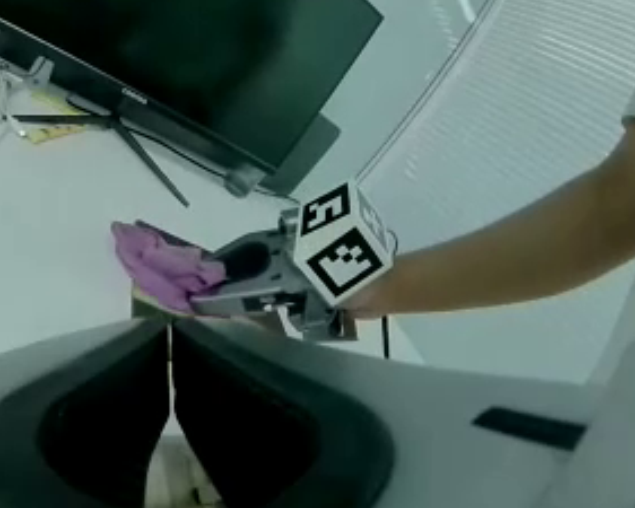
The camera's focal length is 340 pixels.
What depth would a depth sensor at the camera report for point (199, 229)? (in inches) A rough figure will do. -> 21
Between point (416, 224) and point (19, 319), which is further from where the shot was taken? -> point (416, 224)
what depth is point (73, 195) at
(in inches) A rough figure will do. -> 13
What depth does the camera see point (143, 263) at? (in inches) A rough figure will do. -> 13
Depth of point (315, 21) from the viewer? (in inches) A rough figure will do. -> 19
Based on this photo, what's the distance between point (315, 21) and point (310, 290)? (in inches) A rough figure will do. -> 17
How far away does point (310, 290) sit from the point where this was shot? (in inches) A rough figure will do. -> 13
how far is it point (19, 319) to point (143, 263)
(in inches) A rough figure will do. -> 6
